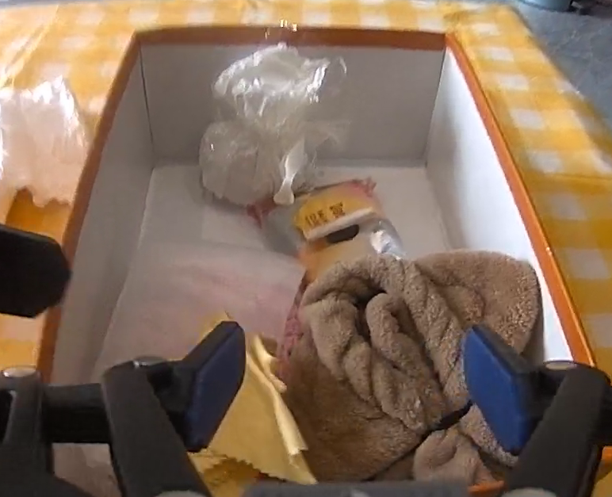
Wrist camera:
Ranking the spot at pixel (538, 17) and the spot at pixel (480, 435) by depth, the farther comes out as the spot at pixel (538, 17).
Straight-line distance, the spot at pixel (538, 17) to the spot at pixel (480, 435): one hundred fifty-nine centimetres.
The camera is separated from the spot at pixel (5, 113) by forty-one centimetres.
When the spot at pixel (29, 166) and the spot at pixel (191, 329) are compared by distance to the camera, the closer is the spot at pixel (191, 329).
From the lens, the spot at pixel (45, 131) is about forty-two centimetres away.
Measured from the camera, the spot at pixel (611, 301) is thirty-seven centimetres away.
